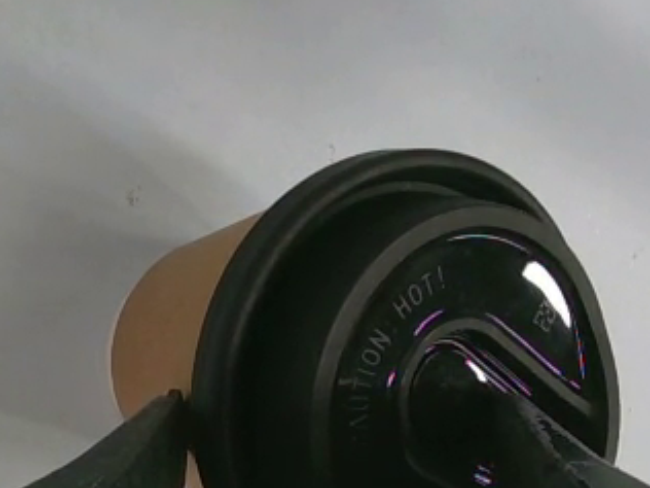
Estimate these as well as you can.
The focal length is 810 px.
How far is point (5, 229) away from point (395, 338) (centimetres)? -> 11.2 centimetres
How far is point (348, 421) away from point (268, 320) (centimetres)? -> 2.1 centimetres
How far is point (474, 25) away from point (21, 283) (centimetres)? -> 17.6 centimetres
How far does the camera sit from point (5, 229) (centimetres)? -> 19.7 centimetres
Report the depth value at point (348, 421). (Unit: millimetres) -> 126 millimetres
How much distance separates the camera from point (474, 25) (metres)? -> 0.286 metres
